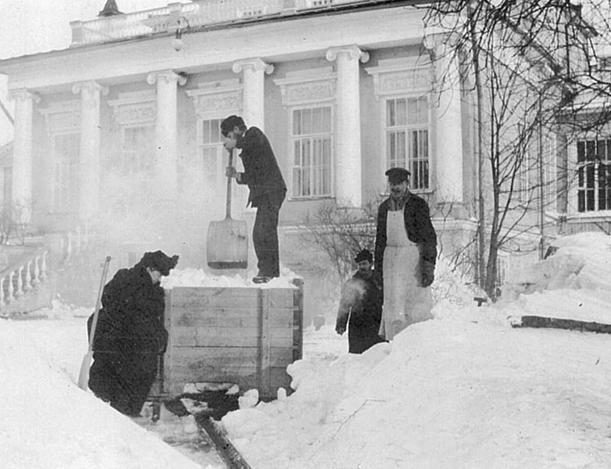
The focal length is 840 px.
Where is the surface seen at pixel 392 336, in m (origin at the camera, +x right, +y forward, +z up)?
(0.78, 7.43, -0.91)

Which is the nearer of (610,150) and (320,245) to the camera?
(320,245)

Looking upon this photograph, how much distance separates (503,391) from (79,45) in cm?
1789

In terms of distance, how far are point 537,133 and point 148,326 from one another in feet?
36.2

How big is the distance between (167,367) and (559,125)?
14.3 ft

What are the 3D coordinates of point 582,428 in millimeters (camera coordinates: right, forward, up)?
(1394, 4207, -977)

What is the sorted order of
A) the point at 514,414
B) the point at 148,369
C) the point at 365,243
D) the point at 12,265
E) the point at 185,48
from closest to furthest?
the point at 514,414, the point at 148,369, the point at 365,243, the point at 12,265, the point at 185,48

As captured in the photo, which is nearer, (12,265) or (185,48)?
(12,265)

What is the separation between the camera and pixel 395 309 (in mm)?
7395

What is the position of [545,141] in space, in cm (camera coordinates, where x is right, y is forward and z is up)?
(463, 1612, 180)

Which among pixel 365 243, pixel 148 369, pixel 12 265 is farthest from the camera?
pixel 12 265

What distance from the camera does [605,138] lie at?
8086mm

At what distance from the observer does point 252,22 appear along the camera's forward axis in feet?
53.3

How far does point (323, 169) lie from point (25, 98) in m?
7.84

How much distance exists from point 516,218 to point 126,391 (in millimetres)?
13770

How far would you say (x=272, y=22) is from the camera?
59.1 feet

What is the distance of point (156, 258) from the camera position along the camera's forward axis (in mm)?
7238

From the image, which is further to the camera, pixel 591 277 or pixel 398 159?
pixel 398 159

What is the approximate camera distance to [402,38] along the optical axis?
57.5ft

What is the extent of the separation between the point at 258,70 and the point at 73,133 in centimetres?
558

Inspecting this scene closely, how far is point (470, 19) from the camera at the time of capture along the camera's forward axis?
231 inches

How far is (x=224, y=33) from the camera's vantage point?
742 inches

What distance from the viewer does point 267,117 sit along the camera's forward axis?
1961 centimetres
